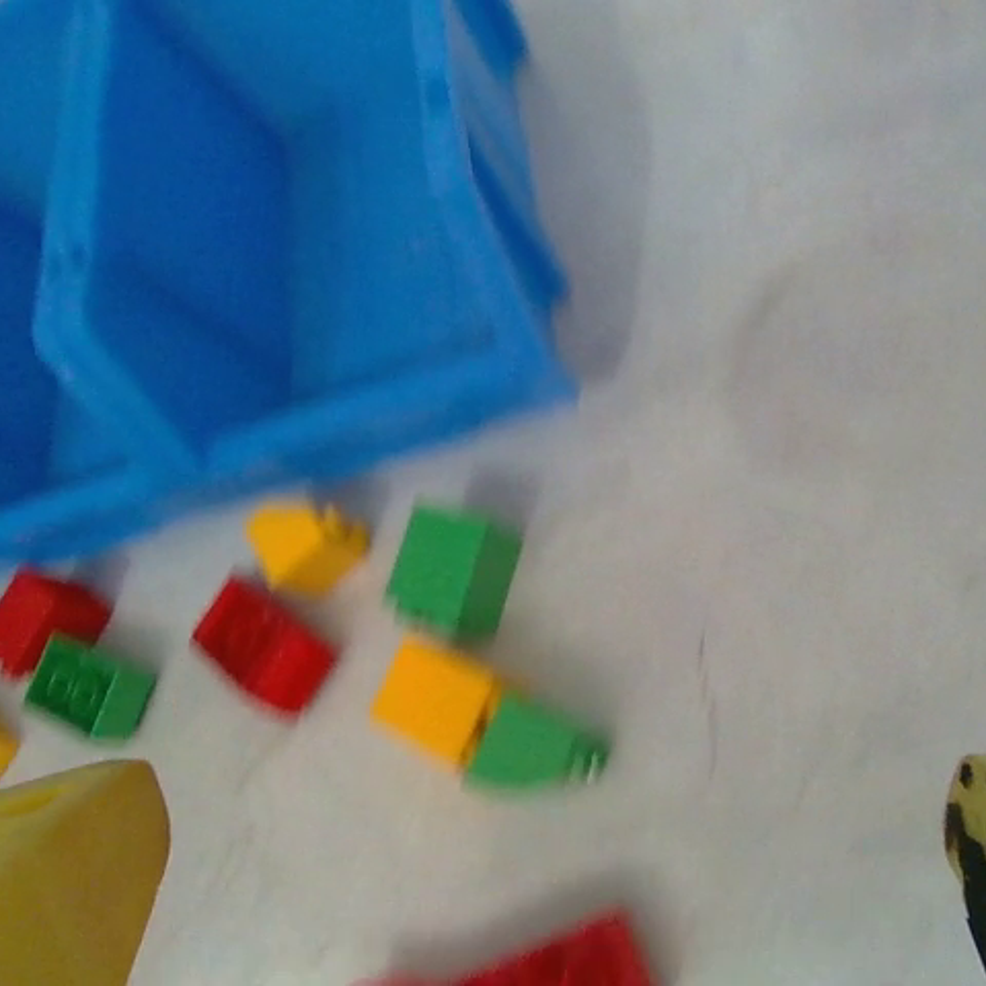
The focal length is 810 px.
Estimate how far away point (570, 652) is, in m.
0.289
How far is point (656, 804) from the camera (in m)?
0.262
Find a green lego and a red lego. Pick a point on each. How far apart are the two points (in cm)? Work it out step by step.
Green lego: at (457, 563), depth ≈ 28.0 cm
Red lego: at (247, 631), depth ≈ 31.8 cm
Gap in the image plane ≈ 9.2 cm
Depth gap = 31.8 − 28.0 = 3.8 cm
Distance = √(gap in the image plane² + depth gap²) = √(9.2² + 3.8²) = 10.0 cm
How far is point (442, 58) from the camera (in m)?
0.242
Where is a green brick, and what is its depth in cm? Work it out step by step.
Location: (83, 687)
Edges: (74, 725), (106, 654)
Apparent size = √((106 − 74)² + (725 − 654)²) = 78 px
Actual size ≈ 3.3 cm
Depth = focal length × actual size ÷ apparent size = 810 × 3.3 ÷ 78 = 34.3 cm
